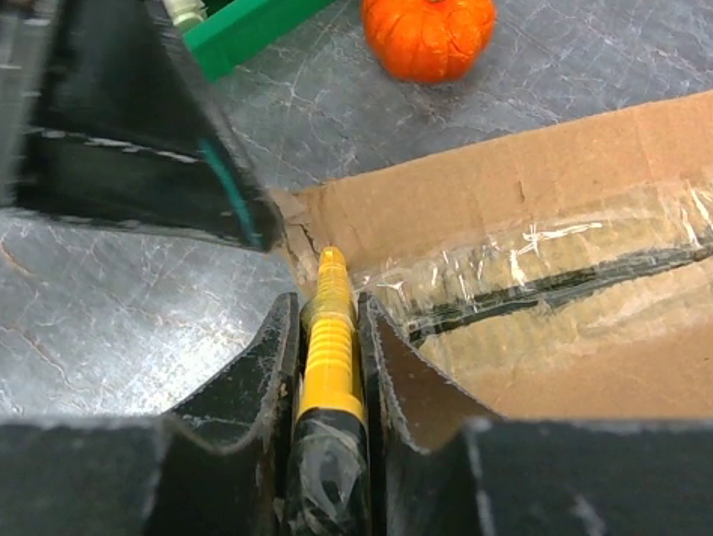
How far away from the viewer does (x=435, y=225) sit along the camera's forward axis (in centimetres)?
21.7

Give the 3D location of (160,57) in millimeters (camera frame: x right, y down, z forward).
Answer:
(-51, -54, 147)

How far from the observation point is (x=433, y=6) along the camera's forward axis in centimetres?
32.5

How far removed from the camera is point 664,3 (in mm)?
381

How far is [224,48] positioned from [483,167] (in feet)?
0.656

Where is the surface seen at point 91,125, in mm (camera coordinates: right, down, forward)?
(-69, -37, 149)

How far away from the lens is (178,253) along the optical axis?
34.9cm

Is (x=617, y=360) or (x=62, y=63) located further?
(x=617, y=360)

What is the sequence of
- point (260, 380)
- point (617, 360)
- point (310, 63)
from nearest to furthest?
point (260, 380) < point (617, 360) < point (310, 63)

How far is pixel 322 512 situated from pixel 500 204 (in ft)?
0.536

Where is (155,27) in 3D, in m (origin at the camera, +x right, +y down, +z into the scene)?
(-0.050, -0.060, 0.141)

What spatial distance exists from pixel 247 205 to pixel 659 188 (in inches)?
6.17

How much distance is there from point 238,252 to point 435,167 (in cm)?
16.5

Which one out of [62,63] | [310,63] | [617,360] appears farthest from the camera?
[310,63]

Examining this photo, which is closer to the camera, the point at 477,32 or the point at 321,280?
the point at 321,280

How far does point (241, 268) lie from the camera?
346mm

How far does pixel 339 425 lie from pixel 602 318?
150 millimetres

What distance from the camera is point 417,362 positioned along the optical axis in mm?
102

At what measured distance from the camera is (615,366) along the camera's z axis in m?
0.205

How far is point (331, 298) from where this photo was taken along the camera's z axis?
137 mm

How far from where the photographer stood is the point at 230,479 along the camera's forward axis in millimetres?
46

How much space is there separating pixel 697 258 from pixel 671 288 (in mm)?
16

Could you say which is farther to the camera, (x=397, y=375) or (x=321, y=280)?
(x=321, y=280)
